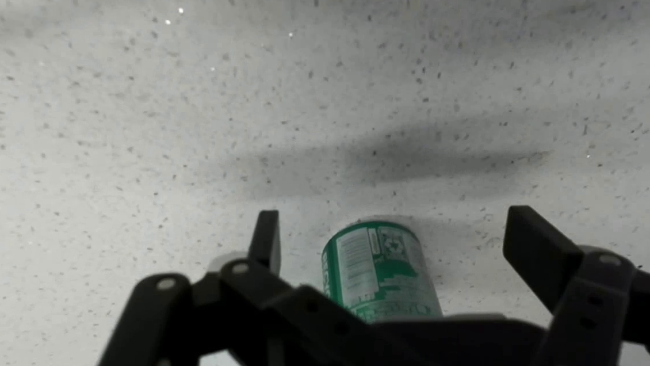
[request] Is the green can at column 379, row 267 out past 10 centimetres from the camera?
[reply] yes
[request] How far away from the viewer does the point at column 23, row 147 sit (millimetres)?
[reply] I'd say 188 millimetres.
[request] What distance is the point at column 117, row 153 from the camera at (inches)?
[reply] I'd say 7.6 inches.
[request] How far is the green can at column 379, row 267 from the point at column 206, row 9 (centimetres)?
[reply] Around 13.4 centimetres, point to point.
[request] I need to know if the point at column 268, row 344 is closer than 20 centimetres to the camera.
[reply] yes
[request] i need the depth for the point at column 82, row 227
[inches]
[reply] Close to 8.7 inches.
